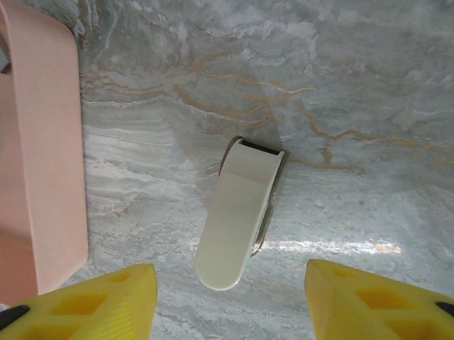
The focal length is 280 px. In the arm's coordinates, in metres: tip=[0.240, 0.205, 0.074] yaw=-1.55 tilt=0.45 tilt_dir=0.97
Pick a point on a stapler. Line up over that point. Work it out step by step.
Stapler: at (235, 228)
Going straight down, the gripper lands at: (250, 247)
Offset right in the picture: about -0.007 m
Offset up in the picture: about 0.007 m
Picture right, in the arm's axes = (cos(yaw), sin(yaw)) = (cos(-1.55), sin(-1.55)) = (0.021, -1.000)
Picture up, in the arm's axes = (-sin(yaw), cos(yaw)) = (1.000, 0.021)
Move = offset right * picture right + offset up * picture up = -0.007 * (0.021, -1.000) + 0.007 * (1.000, 0.021) = (0.007, 0.007) m
Goal = tip + move = (0.240, 0.205) + (0.007, 0.007) = (0.247, 0.212) m
Distance to move = sqrt(0.007^2 + 0.007^2) = 0.010 m
Lined up already (within 0.02 m)? 0.010 < 0.02, so yes
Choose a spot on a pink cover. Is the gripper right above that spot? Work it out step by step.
Pink cover: at (43, 212)
Going straight down, the gripper lands at: (250, 247)
Offset right in the picture: about -0.118 m
Offset up in the picture: about 0.003 m
Picture right, in the arm's axes = (cos(yaw), sin(yaw)) = (cos(-1.55), sin(-1.55)) = (0.021, -1.000)
Picture up, in the arm's axes = (-sin(yaw), cos(yaw)) = (1.000, 0.021)
Move = offset right * picture right + offset up * picture up = -0.118 * (0.021, -1.000) + 0.003 * (1.000, 0.021) = (0.001, 0.118) m
Goal = tip + move = (0.240, 0.205) + (0.001, 0.118) = (0.241, 0.323) m
Distance to move = sqrt(0.001^2 + 0.118^2) = 0.118 m
Lined up (within 0.02 m)? 0.118 >= 0.02, so no
